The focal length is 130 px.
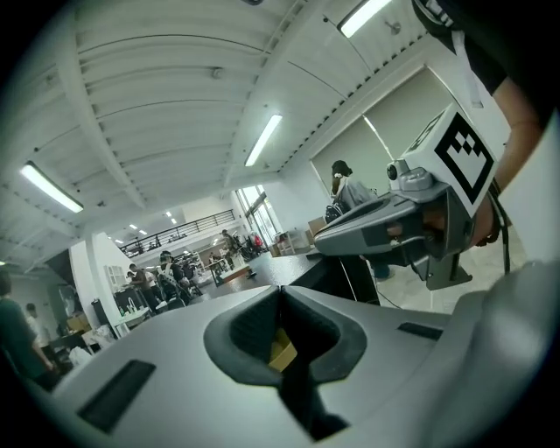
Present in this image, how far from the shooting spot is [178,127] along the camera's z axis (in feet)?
4.439

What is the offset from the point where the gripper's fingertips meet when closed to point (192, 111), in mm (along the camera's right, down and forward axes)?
(-1176, -1541, 1147)

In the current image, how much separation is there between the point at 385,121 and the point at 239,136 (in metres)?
3.114

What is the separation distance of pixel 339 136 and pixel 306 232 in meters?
3.100

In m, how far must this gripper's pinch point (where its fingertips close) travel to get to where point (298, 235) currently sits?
4.748

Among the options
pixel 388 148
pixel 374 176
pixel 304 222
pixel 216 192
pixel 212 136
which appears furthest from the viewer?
pixel 304 222

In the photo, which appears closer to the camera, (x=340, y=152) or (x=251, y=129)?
(x=251, y=129)

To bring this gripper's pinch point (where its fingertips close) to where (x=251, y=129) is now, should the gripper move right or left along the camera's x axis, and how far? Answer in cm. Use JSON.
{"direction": "left", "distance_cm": 53.6}

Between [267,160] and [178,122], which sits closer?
[178,122]

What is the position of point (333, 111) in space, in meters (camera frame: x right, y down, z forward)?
(1.249, -2.608, 2.432)

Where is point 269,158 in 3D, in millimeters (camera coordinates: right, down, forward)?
(-309, -1809, 3496)

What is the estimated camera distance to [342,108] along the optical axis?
2290mm

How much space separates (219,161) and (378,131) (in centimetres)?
362.1

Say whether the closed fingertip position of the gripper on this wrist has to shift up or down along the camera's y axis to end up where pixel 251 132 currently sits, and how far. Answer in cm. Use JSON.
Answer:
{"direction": "up", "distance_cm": 179.1}

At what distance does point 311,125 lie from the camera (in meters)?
2.721

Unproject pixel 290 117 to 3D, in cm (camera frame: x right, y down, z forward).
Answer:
(19.8, -210.6, 223.4)

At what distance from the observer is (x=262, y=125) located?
2162 millimetres

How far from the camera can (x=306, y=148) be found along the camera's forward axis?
135.23 inches

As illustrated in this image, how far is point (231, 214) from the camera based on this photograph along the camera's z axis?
16.497 ft

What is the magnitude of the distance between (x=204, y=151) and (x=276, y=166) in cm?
245.8

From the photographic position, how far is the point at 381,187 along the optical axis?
105.28 inches

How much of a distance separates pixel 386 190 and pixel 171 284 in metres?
4.754

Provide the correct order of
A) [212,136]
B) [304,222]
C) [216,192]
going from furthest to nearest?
[304,222], [216,192], [212,136]

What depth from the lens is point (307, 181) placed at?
4.004 meters

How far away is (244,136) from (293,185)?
8.023ft

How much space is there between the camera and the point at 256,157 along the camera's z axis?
8.010 feet

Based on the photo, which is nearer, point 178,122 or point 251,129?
point 178,122
